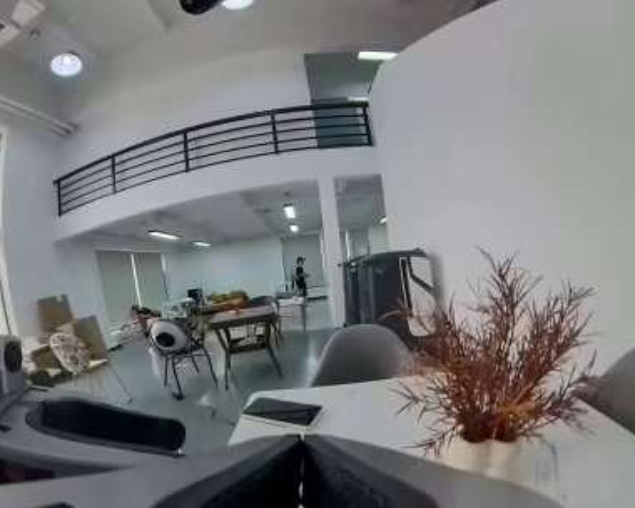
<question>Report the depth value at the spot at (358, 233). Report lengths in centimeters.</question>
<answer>862.8 centimeters</answer>
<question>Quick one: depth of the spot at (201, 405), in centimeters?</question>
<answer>174.4 centimeters</answer>
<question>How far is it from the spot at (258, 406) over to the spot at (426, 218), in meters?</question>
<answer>2.661 meters</answer>
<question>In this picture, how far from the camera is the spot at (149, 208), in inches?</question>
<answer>153.1 inches</answer>
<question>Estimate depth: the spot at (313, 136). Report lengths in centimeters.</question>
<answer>424.3 centimeters</answer>
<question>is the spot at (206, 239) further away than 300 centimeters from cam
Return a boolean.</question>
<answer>True</answer>
